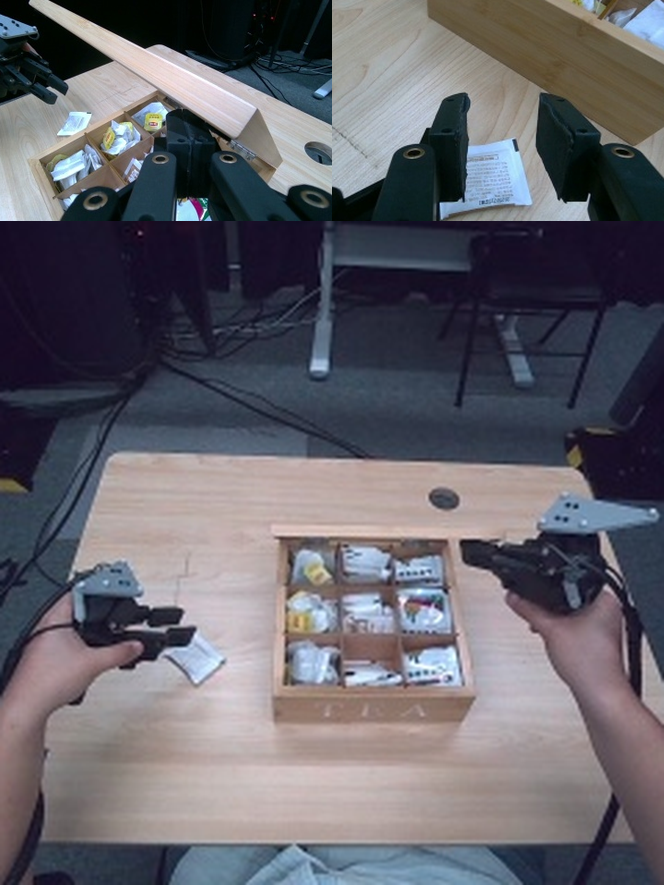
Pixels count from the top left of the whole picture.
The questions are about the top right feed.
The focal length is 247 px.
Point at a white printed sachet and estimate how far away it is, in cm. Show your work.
Pixel: (490, 180)
Edges: (476, 145), (486, 207)
Span in the image = √((486 − 476)² + (207 − 145)²) = 63 px
Physical span ≈ 4.4 cm
Distance = focal length × physical span ÷ span in the image = 247 × 4.4 ÷ 63 = 17.3 cm
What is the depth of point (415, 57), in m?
0.219
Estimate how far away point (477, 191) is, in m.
0.158
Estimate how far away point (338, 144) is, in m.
0.168
